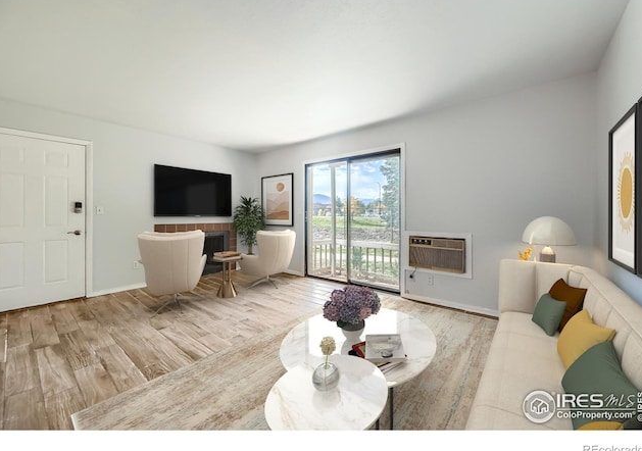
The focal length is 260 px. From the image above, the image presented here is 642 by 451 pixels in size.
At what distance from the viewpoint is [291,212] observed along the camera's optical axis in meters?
5.02

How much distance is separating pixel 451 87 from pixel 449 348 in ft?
8.35

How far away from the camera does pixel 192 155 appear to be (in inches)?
182

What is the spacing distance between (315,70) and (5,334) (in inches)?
153

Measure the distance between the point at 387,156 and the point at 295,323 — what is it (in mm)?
2632

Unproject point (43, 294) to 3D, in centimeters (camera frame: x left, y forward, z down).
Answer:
(352, 327, 87)

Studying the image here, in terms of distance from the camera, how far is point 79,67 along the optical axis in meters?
2.34

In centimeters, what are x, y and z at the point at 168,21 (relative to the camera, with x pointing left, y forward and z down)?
(106, 179, -142)

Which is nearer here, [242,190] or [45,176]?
[45,176]

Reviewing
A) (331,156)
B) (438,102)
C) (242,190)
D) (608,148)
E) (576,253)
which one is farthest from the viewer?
(242,190)

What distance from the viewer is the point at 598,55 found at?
2132mm

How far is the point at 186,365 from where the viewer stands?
1977 millimetres

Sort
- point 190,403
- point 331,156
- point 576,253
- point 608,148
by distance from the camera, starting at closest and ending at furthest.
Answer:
point 190,403 → point 608,148 → point 576,253 → point 331,156

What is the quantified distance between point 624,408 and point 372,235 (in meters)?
3.29

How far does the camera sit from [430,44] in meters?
1.99

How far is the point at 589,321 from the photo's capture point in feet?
4.37

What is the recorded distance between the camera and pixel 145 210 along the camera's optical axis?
4123 mm

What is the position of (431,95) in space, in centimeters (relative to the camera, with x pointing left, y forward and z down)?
(-122, 285, -144)

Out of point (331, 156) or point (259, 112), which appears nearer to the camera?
point (259, 112)

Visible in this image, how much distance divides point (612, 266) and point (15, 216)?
19.6 feet

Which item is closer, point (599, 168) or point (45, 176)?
point (599, 168)

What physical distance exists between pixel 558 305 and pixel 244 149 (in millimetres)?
5177

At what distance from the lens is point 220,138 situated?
4511 mm
